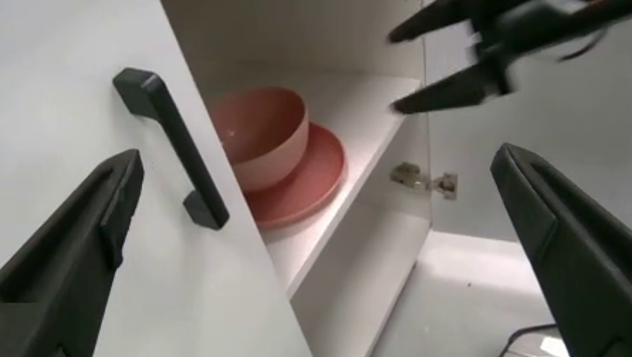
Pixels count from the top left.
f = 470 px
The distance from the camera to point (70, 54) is 18 cm.
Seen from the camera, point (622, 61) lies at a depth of 52 cm.
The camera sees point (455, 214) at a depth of 74 cm.
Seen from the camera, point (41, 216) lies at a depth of 18 cm.
